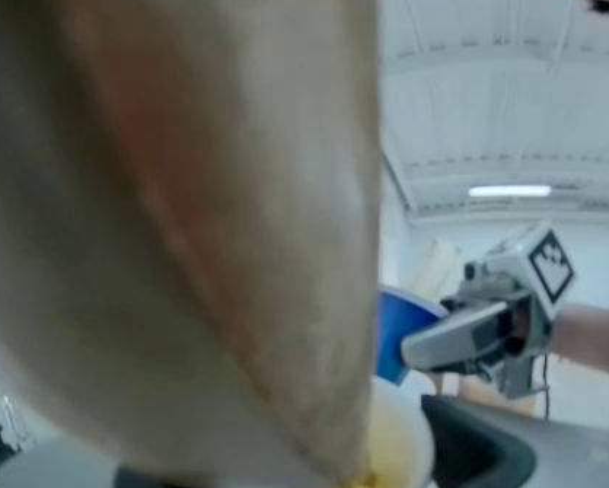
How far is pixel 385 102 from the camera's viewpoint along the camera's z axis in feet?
6.26

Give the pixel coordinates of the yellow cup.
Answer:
(367, 487)

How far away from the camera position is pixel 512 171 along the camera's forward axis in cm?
210.6

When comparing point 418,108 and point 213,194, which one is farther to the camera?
point 418,108

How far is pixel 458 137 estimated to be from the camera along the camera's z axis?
6.988 ft

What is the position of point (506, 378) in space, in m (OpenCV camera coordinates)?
(0.181, 0.113, 0.124)

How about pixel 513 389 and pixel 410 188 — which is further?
pixel 410 188

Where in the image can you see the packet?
(156,179)

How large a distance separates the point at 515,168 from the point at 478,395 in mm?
2762

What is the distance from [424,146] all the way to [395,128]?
1.591 feet

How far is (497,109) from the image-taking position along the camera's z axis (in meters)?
1.61

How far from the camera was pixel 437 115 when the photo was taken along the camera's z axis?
1.93 metres

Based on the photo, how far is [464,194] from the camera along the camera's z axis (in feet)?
10.41

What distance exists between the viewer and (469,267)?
0.18 meters

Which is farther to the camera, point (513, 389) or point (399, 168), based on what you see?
point (399, 168)

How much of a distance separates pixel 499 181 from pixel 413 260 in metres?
1.92

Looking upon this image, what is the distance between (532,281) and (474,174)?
124.78 inches

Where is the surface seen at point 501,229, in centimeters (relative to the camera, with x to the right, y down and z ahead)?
(334.3, -40.6, 295.5)

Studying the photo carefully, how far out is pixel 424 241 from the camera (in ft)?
12.26
